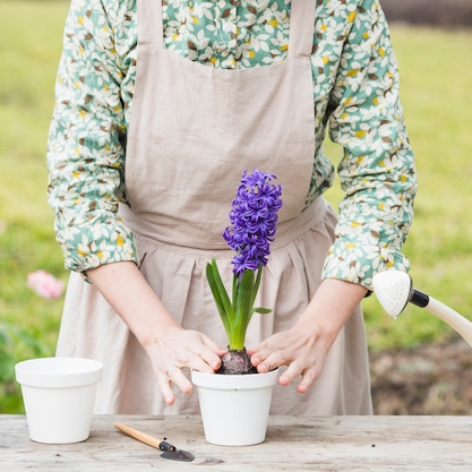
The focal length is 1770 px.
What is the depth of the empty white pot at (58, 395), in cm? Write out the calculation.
Edges: (14, 370), (102, 370)
Actual size ≈ 12.1 cm
Size in the image = 102 - 14 = 88 px
Distance from the camera = focal length · actual size / size in the image = 1770 · 12.1 / 88 = 243.4 cm
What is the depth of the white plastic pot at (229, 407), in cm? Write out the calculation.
Edges: (191, 377), (277, 377)
Actual size ≈ 11.8 cm
Size in the image = 277 - 191 = 86 px
Distance from the camera = focal length · actual size / size in the image = 1770 · 11.8 / 86 = 242.9 cm
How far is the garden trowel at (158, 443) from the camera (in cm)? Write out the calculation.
Edges: (115, 423), (189, 462)
Actual size ≈ 11.3 cm
Size in the image = √((189 - 115)² + (462 - 423)²) = 84 px
Distance from the camera = focal length · actual size / size in the image = 1770 · 11.3 / 84 = 238.1 cm
